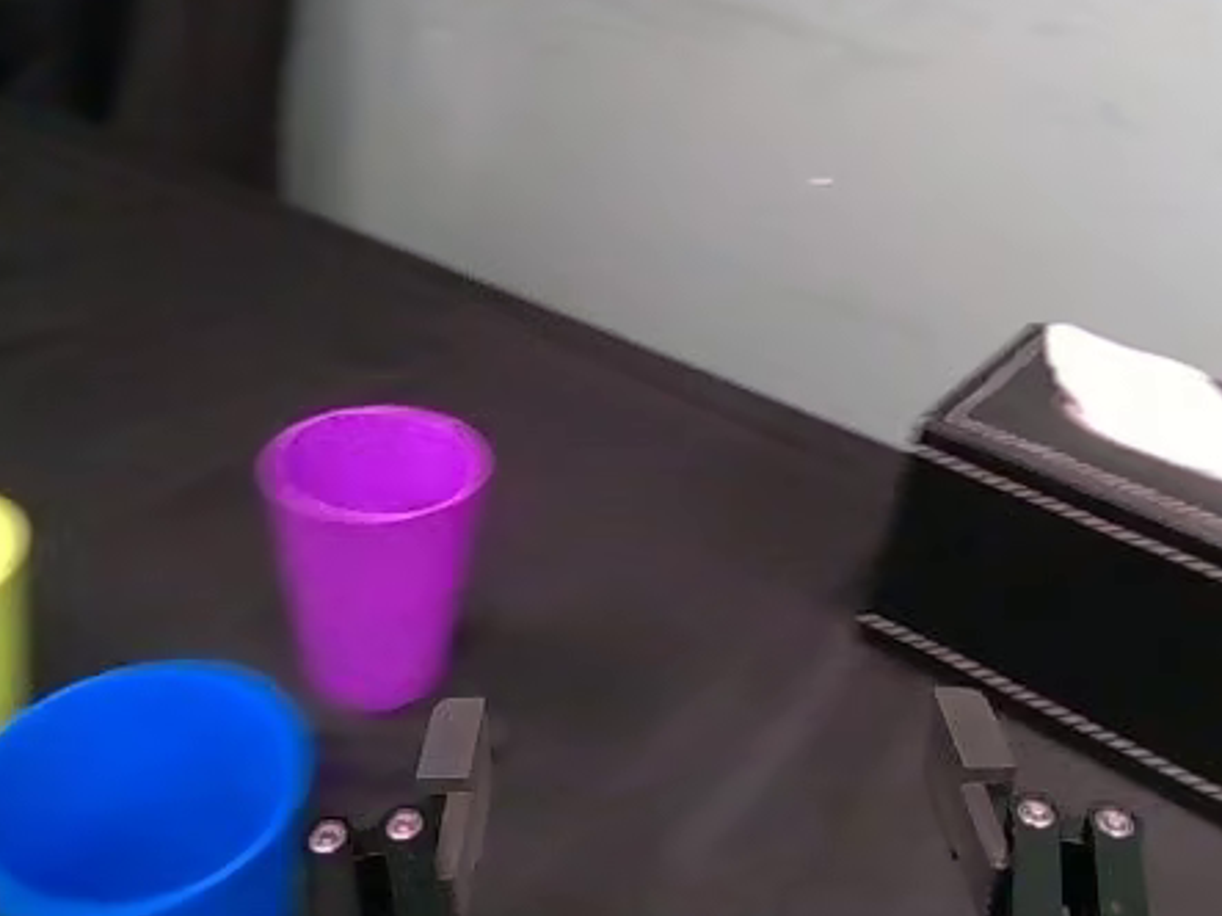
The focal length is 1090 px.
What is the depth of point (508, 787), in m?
0.325
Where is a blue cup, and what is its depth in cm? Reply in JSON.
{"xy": [133, 837], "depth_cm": 24.9}
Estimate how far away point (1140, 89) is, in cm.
65.7
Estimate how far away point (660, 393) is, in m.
0.563
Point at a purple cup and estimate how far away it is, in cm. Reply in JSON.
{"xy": [376, 550], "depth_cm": 30.5}
